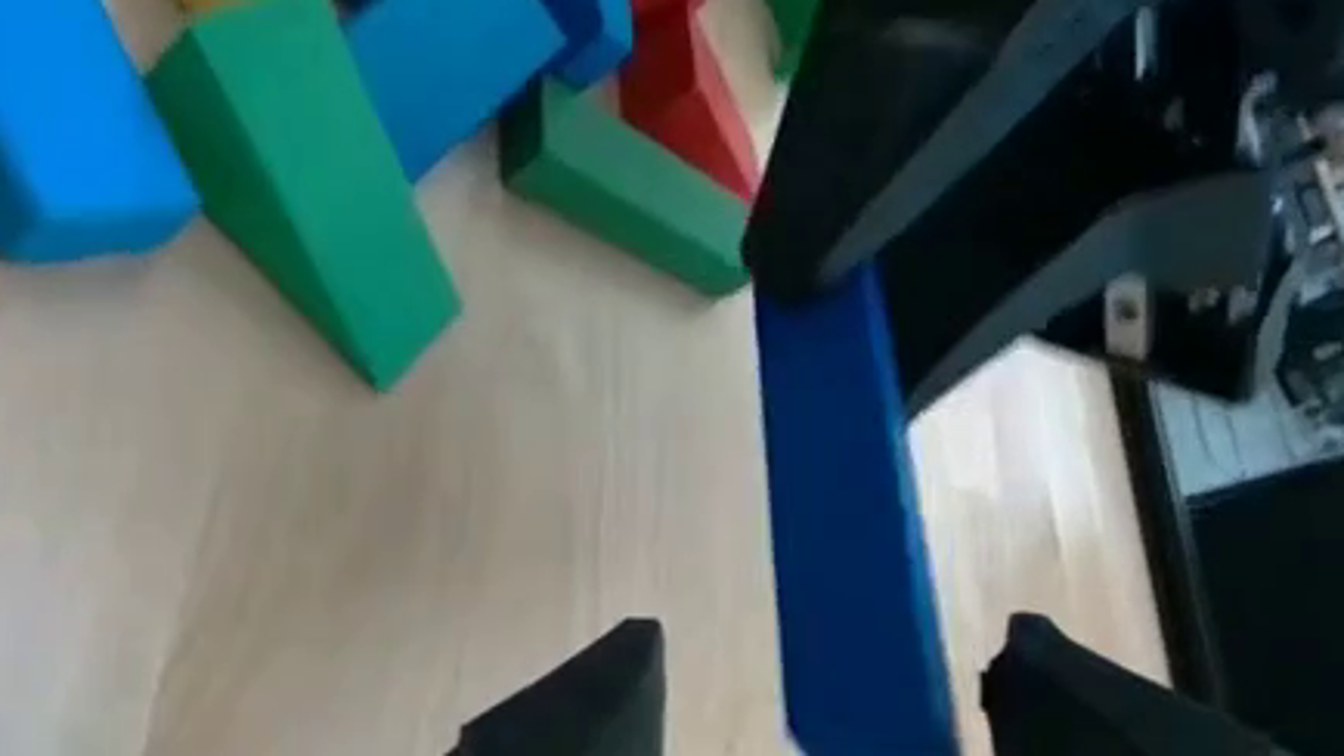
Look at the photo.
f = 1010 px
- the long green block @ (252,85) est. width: 32 millimetres
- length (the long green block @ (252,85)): 63 millimetres
